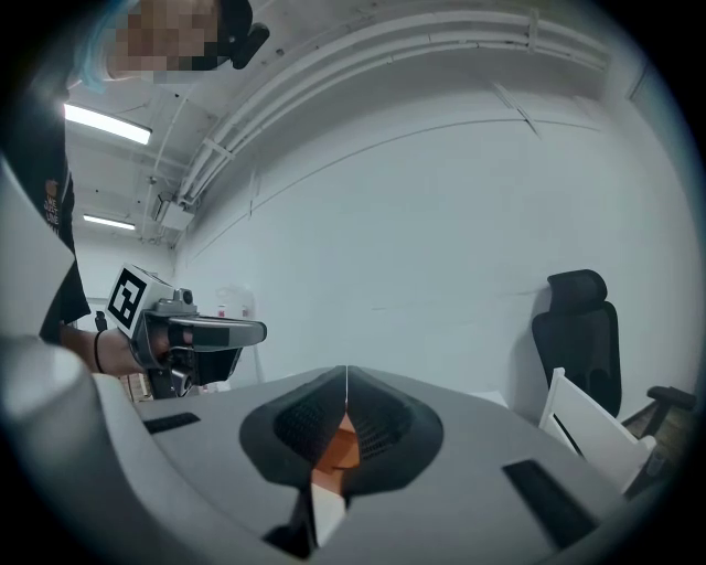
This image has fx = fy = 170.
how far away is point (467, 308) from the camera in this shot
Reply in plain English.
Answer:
Point (467, 308) appears at a camera distance of 0.680 meters.
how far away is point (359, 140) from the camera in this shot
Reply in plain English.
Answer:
Point (359, 140) appears at a camera distance of 1.008 meters.
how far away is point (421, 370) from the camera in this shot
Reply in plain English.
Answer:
Point (421, 370) appears at a camera distance of 0.736 meters.
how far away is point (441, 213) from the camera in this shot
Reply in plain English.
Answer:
Point (441, 213) appears at a camera distance of 0.756 meters.
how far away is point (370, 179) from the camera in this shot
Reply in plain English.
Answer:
Point (370, 179) appears at a camera distance of 0.942 meters.
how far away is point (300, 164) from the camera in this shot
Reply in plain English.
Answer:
Point (300, 164) appears at a camera distance of 1.238 meters.
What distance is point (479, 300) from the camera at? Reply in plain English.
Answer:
The depth at point (479, 300) is 0.658 meters.
